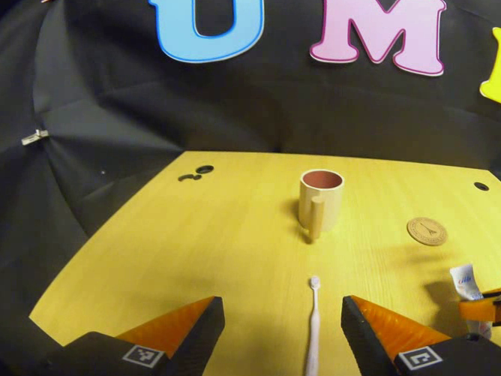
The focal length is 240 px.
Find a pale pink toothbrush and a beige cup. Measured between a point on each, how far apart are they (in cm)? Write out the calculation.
Pale pink toothbrush: at (314, 332), depth ~ 24.7 cm
Beige cup: at (321, 203), depth ~ 35.5 cm
Difference across the image ~ 17.5 cm
Depth difference = 35.5 - 24.7 = 10.8 cm
Distance = sqrt(difference across the image**2 + depth difference**2) = sqrt(17.5**2 + 10.8**2) = 20.6 cm
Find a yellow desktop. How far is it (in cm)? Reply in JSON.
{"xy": [226, 242], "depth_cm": 40.0}
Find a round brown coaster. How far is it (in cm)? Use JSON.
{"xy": [427, 230], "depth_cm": 41.0}
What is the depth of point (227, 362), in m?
0.209
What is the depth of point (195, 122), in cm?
66.8
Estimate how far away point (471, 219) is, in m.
0.437
